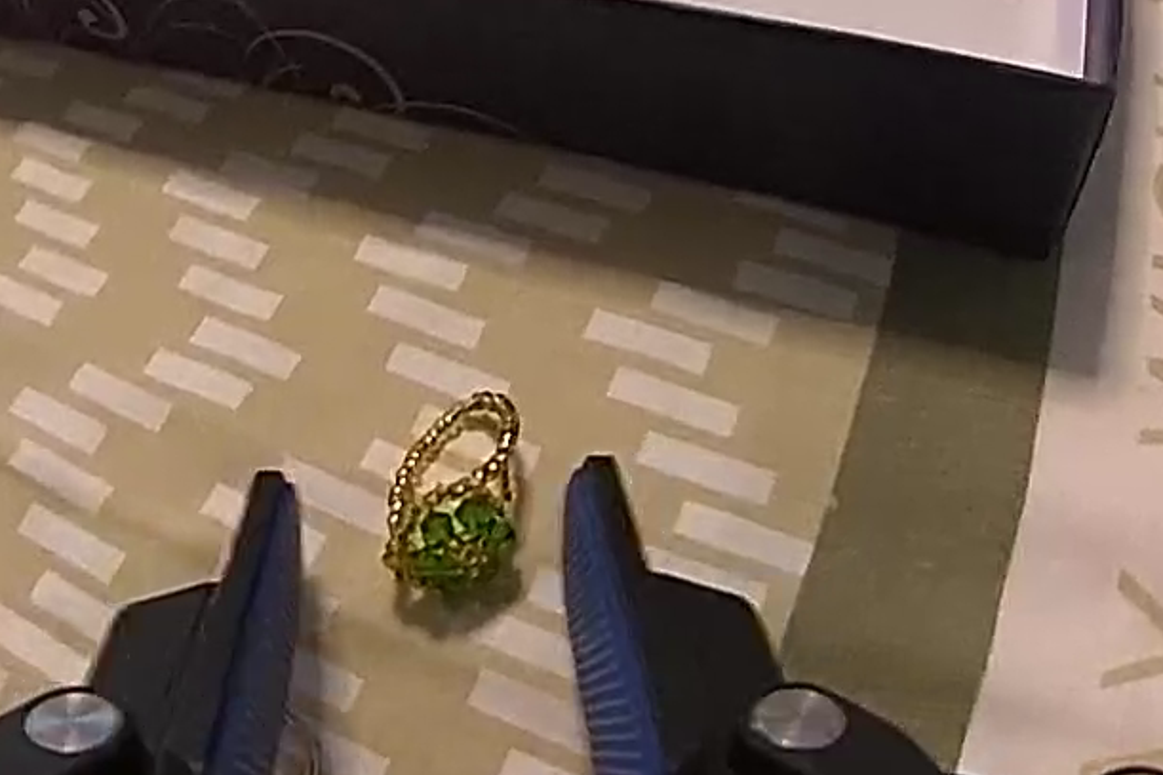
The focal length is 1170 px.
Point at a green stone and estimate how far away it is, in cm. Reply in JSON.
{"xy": [457, 520], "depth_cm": 12.5}
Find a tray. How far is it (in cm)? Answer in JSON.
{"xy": [417, 82], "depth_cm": 16.7}
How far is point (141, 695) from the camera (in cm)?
8.6
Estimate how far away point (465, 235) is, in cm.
16.1
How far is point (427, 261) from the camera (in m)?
0.159
